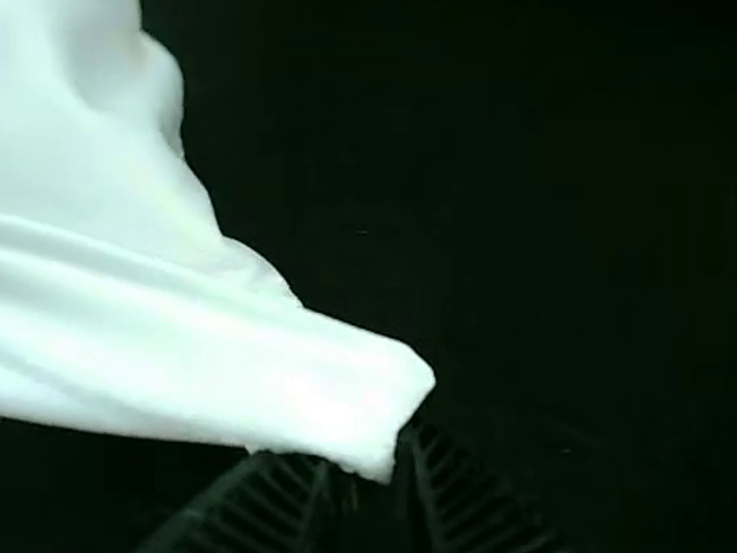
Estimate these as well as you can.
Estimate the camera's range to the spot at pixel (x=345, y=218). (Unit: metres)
0.230 metres from the camera.
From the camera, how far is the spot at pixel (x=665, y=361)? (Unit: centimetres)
It's about 22.8 centimetres away.
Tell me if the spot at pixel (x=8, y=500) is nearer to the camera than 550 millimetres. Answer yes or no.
yes
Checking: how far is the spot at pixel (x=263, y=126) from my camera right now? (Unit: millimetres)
Somewhere near 231 millimetres.
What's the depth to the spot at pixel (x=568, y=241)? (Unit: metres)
Maybe 0.229 metres.
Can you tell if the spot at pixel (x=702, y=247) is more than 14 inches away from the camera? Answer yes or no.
no
